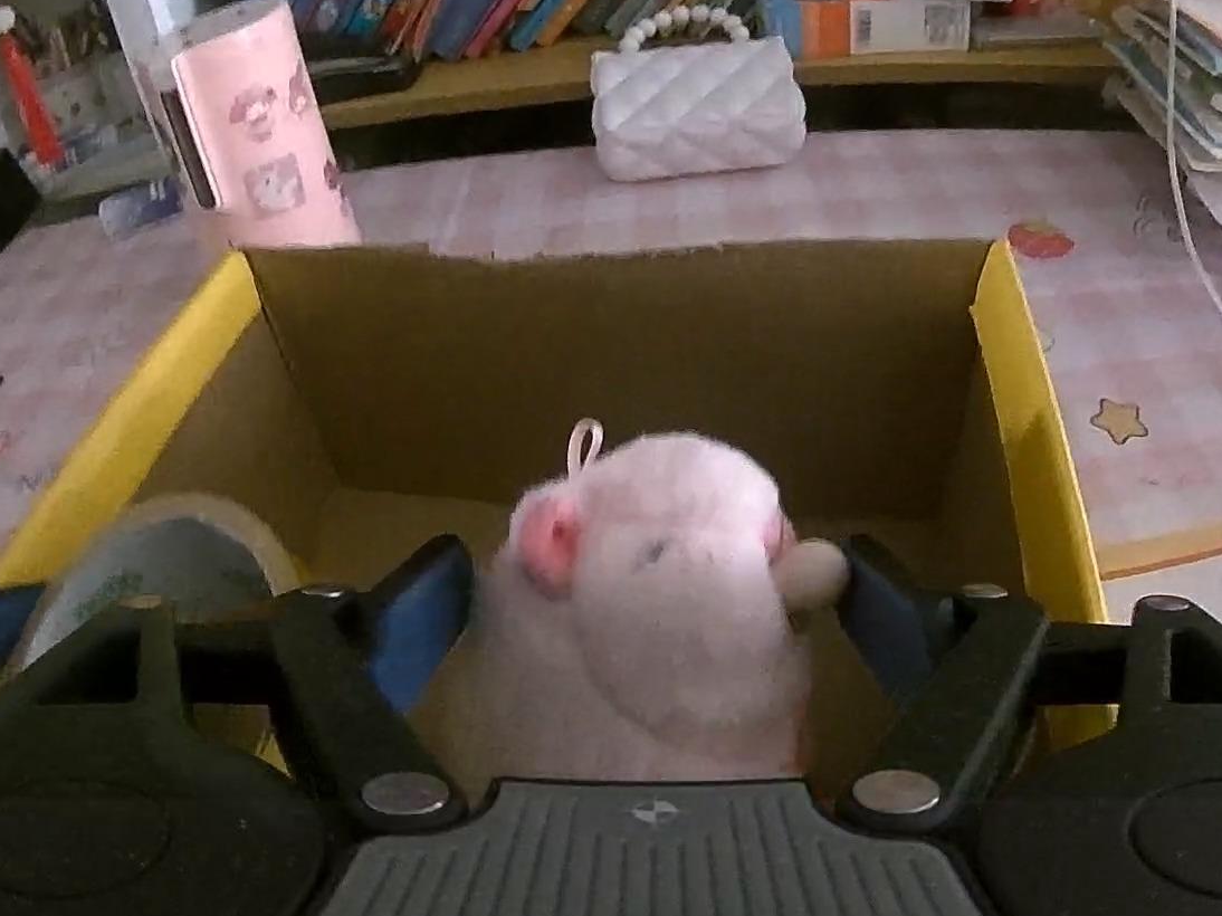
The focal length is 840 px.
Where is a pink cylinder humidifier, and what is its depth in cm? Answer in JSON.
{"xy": [255, 125], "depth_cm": 35.2}
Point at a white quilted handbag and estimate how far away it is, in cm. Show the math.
Pixel: (697, 107)
Edges: (594, 100), (795, 79)
Size in pixels = √((795 - 594)² + (100 - 79)²) = 202 px
Actual size ≈ 12.2 cm
Distance from the camera = focal length · actual size / size in pixels = 840 · 12.2 / 202 = 50.7 cm
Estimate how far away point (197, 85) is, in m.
0.325
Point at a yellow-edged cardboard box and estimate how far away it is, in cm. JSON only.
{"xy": [1027, 392], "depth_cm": 17.6}
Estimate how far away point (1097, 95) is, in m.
0.535
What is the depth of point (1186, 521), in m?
0.270
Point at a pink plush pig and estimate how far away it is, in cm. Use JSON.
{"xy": [658, 594], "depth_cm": 10.6}
